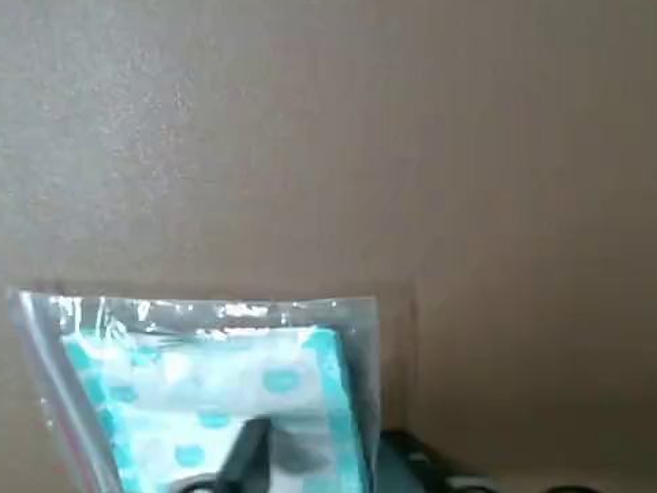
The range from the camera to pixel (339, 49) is 11.3 cm.
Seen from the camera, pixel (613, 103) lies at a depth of 9.9 cm.
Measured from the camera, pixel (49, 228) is 16.1 cm away.
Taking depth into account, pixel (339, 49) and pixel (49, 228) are 10.4 cm apart.
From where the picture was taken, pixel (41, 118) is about 14.7 cm away.
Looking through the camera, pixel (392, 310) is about 13.2 cm away.
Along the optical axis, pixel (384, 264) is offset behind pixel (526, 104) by 2.4 cm.
